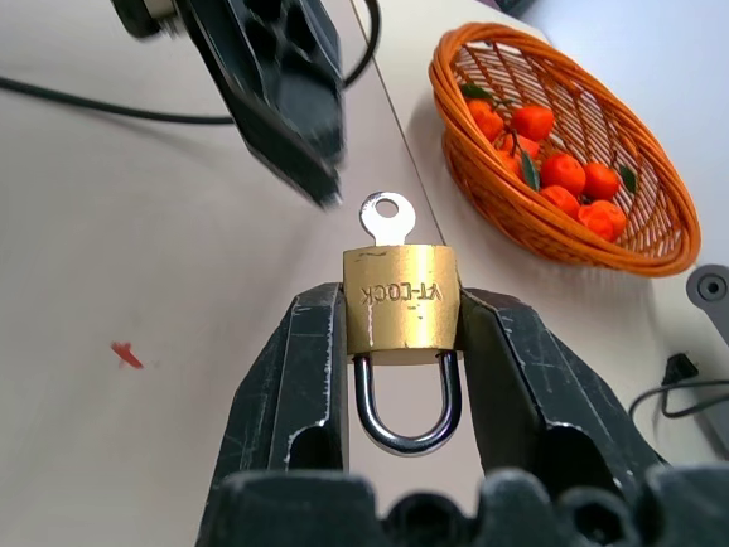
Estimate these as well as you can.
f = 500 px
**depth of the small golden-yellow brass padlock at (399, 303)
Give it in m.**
0.094

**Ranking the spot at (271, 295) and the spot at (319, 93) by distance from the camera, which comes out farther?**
spot at (271, 295)

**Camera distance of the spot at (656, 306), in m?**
0.474

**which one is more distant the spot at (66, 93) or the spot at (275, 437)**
spot at (66, 93)

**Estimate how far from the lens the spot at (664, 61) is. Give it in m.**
0.643

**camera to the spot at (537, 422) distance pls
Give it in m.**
0.062

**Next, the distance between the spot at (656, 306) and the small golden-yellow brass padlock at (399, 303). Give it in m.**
0.469

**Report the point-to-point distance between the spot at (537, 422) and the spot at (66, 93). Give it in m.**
0.303

